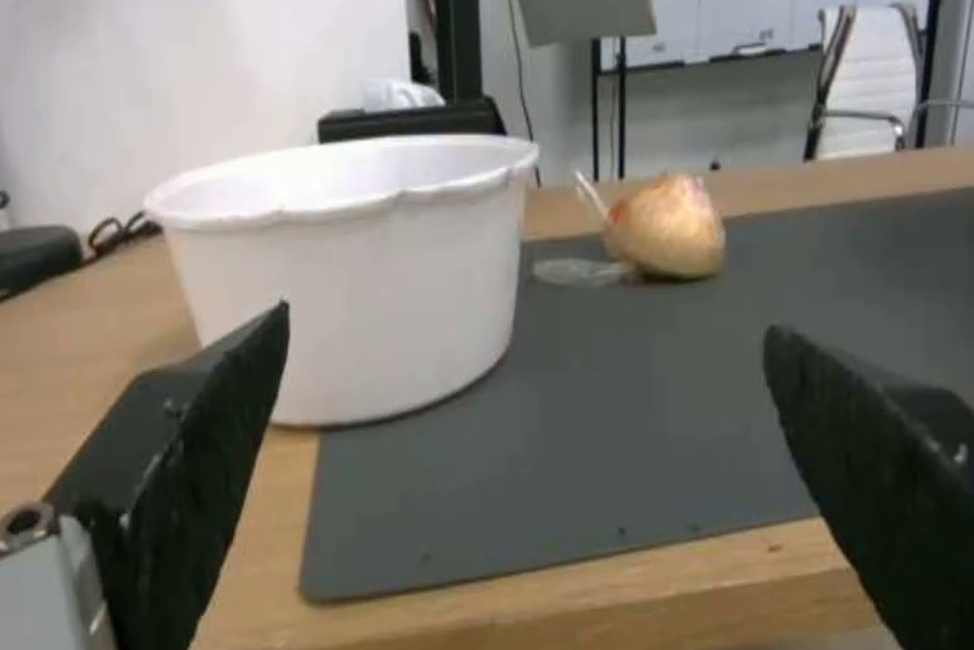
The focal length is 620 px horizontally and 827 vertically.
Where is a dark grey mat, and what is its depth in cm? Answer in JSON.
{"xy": [655, 417], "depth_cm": 31.5}
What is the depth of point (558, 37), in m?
1.994
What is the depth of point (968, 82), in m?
2.870
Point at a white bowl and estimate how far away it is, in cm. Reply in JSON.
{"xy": [357, 266], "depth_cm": 29.0}
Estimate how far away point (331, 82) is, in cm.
79.7
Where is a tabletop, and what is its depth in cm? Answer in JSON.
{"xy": [6, 417], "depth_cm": 37.2}
